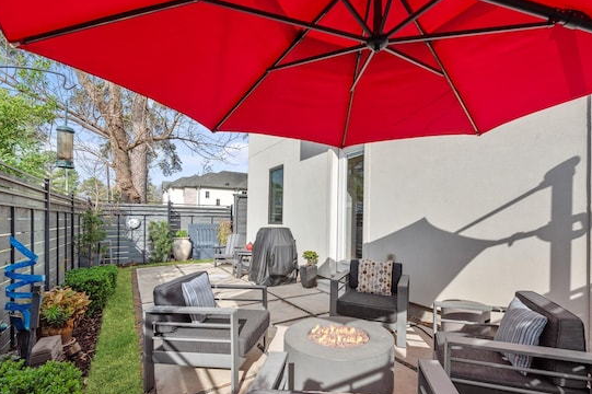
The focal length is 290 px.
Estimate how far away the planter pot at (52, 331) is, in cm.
334.0
